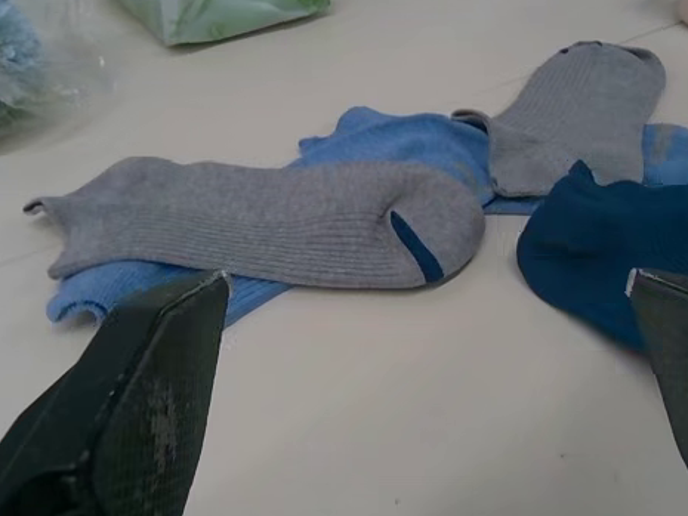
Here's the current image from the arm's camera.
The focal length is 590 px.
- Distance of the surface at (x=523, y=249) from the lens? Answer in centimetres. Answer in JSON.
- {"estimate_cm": 24.9}
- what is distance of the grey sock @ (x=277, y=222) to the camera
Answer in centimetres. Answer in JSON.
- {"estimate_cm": 26.3}
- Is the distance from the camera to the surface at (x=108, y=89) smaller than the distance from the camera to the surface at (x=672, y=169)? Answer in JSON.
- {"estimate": false}
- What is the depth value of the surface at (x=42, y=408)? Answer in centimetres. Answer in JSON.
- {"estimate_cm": 6.5}
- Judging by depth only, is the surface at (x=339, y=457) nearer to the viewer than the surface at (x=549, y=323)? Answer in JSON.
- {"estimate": true}
